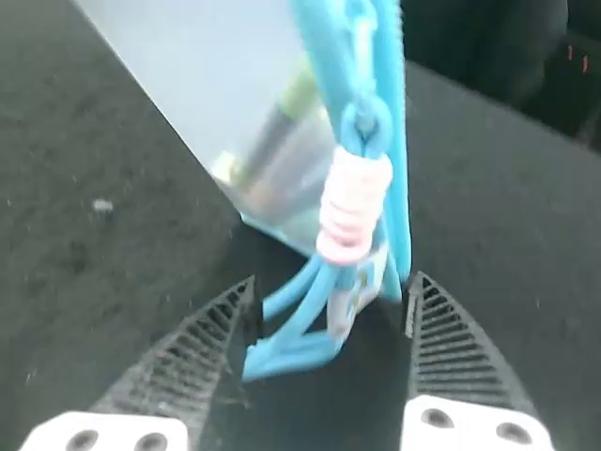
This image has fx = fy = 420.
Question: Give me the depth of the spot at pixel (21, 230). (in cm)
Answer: 24.9 cm

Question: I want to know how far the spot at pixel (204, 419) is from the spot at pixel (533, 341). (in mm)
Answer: 243 mm

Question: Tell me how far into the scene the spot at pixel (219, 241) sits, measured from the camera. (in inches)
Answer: 10.5 in

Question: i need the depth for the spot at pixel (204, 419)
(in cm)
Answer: 7.9 cm

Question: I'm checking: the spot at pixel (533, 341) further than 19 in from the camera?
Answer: No

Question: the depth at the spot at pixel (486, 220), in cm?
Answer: 31.9 cm

